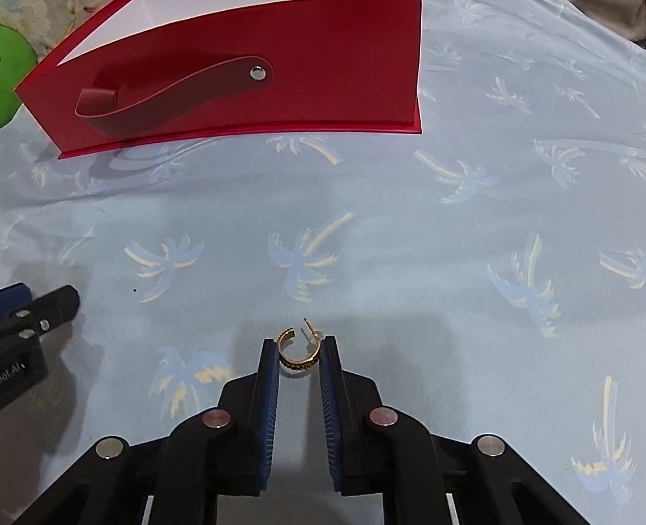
1. i need the depth for the red box near (x=241, y=53)
[mm] No need to be exact. Just the number.
177
2. i need the depth for the surface at (x=600, y=325)
[mm] No need to be exact. Just the number.
127
3. i need the depth for the surface at (x=62, y=290)
[mm] No need to be exact. Just the number.
150
4. i need the depth for the surface at (x=418, y=310)
[mm] No need to be exact. Just the number.
144
5. i need the depth for the surface at (x=208, y=295)
[mm] No need to be exact. Just the number.
159
6. i need the depth for the surface at (x=330, y=88)
[mm] No need to be exact. Just the number.
196
7. How far would I have to move to get from the surface at (x=418, y=310) to the red box near (x=241, y=53) in a straight line, in mm? No need to be exact. Just the number.
171
